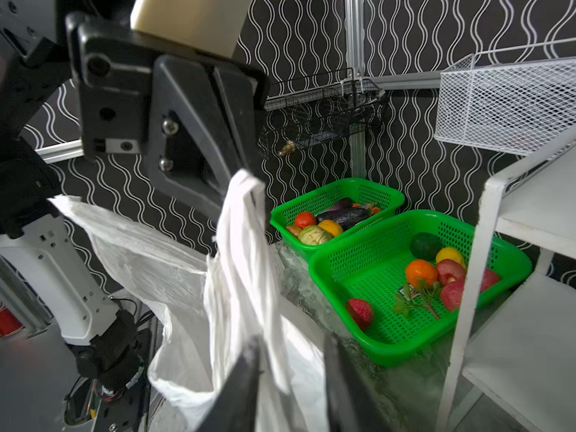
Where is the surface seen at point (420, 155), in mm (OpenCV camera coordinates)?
(359, -155, 646)

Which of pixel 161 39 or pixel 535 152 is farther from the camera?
pixel 535 152

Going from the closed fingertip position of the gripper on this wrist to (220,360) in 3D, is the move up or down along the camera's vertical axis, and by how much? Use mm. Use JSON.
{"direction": "down", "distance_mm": 22}

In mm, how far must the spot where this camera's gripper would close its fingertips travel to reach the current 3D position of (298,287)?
528

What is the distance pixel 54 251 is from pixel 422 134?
2.525ft

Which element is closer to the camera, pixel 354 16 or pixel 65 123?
pixel 65 123

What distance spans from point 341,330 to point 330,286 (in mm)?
99

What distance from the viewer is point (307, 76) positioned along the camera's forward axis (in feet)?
2.282

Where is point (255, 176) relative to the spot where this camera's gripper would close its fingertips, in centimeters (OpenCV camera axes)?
(-1.5, -6.4, 1.0)

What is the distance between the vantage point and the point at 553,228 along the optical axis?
0.155 meters

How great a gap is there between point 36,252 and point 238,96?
1.219 feet

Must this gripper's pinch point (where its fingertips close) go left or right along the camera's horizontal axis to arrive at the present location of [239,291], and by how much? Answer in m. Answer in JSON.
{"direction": "left", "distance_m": 0.019}

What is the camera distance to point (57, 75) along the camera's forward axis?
205 millimetres

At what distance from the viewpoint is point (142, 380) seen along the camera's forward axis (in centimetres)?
46.9

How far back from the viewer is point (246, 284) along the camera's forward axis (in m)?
0.095

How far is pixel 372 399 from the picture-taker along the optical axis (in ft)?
0.209

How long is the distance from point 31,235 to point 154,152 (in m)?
0.319

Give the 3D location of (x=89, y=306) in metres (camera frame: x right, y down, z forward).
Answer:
(-0.301, 0.128, 0.374)

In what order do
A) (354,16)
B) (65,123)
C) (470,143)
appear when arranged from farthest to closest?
(354,16)
(65,123)
(470,143)

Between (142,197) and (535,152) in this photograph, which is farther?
(142,197)

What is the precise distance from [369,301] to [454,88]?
0.407 m

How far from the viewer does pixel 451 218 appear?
0.569 m

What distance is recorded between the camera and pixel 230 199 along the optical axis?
9.7 cm

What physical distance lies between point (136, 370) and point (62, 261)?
0.824 ft

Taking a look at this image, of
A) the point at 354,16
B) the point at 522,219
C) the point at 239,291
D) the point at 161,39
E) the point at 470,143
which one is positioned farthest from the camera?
the point at 354,16

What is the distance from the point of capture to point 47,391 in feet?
1.610

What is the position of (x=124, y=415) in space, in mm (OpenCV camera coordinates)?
(-278, 319, 426)
